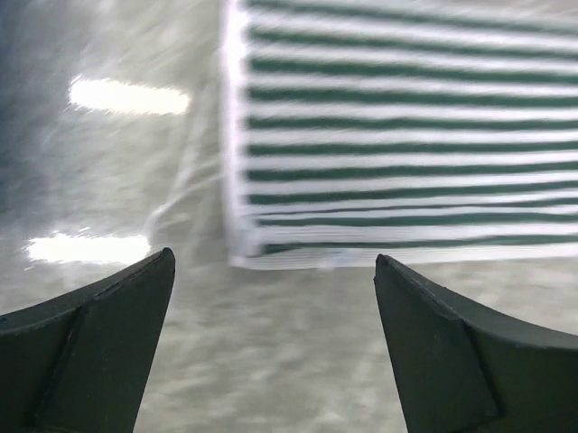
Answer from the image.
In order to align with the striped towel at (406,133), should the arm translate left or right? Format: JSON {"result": "right"}
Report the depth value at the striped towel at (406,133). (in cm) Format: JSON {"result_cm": 26.3}
